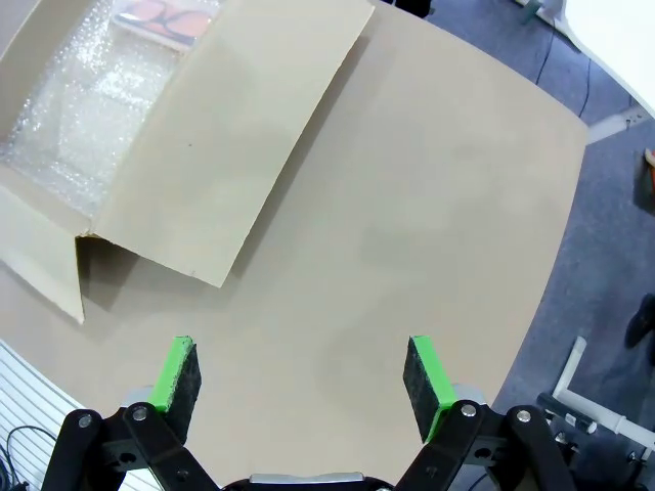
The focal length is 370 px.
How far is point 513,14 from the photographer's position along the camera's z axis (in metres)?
1.33

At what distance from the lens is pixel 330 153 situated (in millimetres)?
369

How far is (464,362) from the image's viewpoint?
1.219ft

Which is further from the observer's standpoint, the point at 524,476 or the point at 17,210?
the point at 17,210

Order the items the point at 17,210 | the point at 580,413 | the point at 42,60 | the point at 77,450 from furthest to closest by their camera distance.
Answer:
the point at 580,413 > the point at 42,60 > the point at 17,210 > the point at 77,450

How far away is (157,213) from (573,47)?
199.3 centimetres

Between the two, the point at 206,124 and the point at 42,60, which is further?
the point at 42,60

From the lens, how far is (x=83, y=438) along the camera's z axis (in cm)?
7.2

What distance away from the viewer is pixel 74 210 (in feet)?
1.03

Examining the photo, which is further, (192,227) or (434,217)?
(434,217)

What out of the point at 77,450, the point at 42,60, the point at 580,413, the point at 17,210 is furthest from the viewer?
the point at 580,413

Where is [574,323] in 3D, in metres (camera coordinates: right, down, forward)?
(1.031, 0.299, 1.291)

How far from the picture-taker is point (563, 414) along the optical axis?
1.09 metres

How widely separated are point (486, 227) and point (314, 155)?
0.653ft

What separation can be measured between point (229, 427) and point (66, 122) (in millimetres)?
401

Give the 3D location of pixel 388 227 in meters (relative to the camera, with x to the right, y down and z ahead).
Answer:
(0.061, -0.025, 0.370)

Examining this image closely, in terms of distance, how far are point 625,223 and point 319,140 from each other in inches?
66.66

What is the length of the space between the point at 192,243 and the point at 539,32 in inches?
72.76

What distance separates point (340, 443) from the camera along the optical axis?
363mm

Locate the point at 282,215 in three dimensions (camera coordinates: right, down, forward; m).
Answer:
(-0.045, -0.037, 0.364)

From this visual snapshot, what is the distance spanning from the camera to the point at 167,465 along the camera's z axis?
0.07 metres

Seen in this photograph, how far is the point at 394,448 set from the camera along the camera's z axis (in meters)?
0.37

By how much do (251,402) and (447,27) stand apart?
156.9 centimetres
